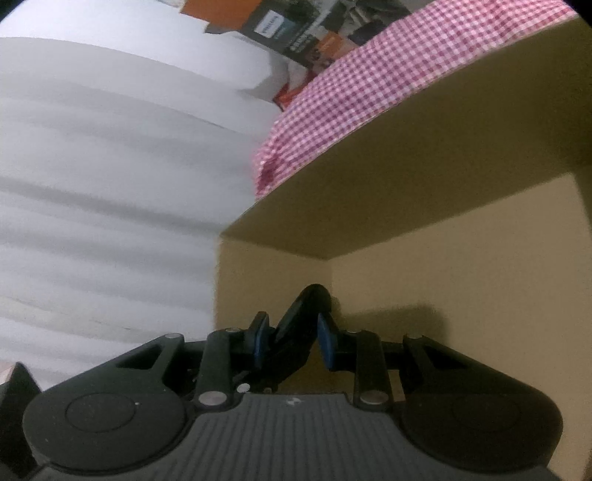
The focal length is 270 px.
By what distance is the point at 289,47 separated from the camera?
760 mm

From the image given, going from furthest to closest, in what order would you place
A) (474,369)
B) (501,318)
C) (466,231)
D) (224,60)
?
1. (224,60)
2. (466,231)
3. (501,318)
4. (474,369)

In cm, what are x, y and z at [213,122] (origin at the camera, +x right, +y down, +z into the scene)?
(-40.1, -66.0, 126.2)

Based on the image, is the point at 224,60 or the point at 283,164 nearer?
the point at 283,164

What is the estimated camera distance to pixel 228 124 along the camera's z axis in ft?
4.217

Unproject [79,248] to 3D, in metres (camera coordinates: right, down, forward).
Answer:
(-0.799, -0.015, 0.816)

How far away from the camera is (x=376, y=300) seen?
20.4 centimetres

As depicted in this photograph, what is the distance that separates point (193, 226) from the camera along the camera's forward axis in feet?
3.710

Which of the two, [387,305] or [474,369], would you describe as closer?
[474,369]

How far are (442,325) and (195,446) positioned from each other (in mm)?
165

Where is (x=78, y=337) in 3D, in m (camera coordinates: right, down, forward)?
(-0.765, 0.305, 0.741)

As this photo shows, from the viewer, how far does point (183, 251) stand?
1092 mm

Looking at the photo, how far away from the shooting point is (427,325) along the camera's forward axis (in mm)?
167

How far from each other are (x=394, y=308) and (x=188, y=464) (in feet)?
0.586

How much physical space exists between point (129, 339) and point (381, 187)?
1035 millimetres

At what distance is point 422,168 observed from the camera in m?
0.118

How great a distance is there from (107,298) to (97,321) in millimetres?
98

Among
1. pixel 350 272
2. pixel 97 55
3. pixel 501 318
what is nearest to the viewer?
pixel 501 318

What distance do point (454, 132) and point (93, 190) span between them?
1155 millimetres

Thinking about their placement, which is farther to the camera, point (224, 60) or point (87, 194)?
point (224, 60)

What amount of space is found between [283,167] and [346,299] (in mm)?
188

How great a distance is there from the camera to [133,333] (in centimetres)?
87.8

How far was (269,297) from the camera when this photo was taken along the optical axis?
205mm
